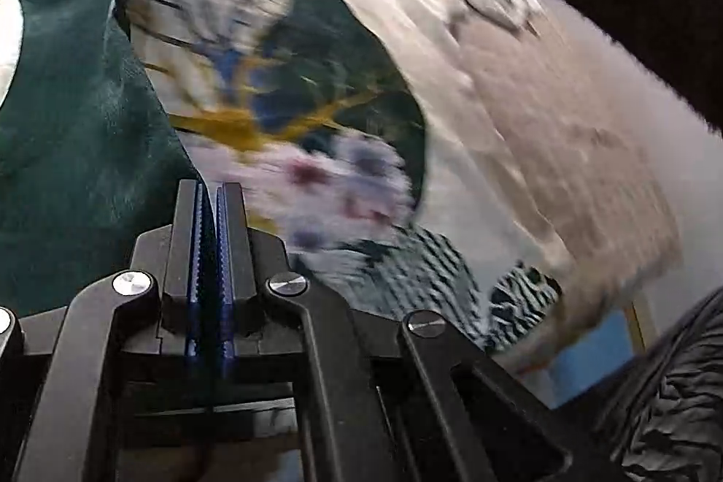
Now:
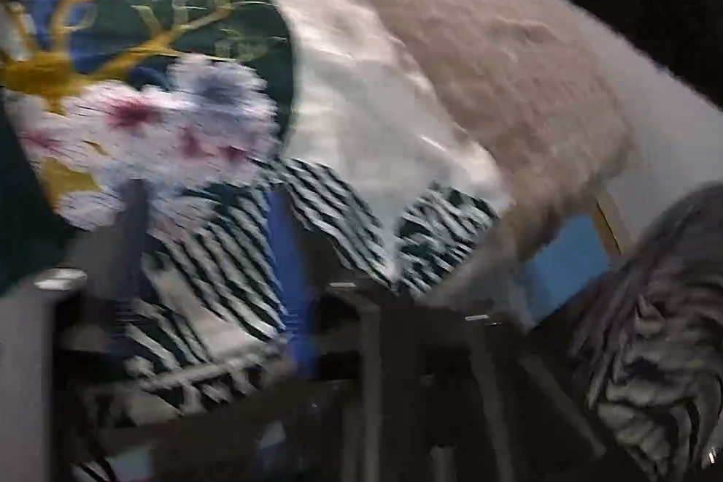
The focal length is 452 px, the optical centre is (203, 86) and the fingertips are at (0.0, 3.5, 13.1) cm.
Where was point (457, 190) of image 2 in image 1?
[536, 269]
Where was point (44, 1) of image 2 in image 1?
[228, 59]
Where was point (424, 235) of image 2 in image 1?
[509, 303]
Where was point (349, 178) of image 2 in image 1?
[461, 249]
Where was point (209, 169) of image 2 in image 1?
[361, 228]
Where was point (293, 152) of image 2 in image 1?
[423, 222]
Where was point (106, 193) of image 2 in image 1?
[284, 238]
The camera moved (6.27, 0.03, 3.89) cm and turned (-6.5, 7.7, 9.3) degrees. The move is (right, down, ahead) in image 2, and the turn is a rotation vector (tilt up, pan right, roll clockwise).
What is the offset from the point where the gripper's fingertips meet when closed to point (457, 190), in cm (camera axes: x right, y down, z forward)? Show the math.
In image 1: (536, 269)
Lens distortion: too large to triangulate
Depth by eye ≈ 23.9 cm
Right of the camera ≈ 15.5 cm
Down from the camera ≈ 6.3 cm
From the fingertips = (right, down, depth) - fingertips = (15.5, 6.3, 23.9) - (0.0, 3.5, 13.1) = (15.5, 2.8, 10.8) cm
Between the fingers? no
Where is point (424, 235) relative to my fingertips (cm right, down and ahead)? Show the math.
In image 1: (509, 303)
Lens distortion: too large to triangulate
Depth by eye ≈ 21.6 cm
Right of the camera ≈ 12.1 cm
Down from the camera ≈ 8.2 cm
From the fingertips = (right, down, depth) - fingertips = (12.1, 8.2, 21.6) - (0.0, 3.5, 13.1) = (12.1, 4.7, 8.5) cm
Between the fingers? no
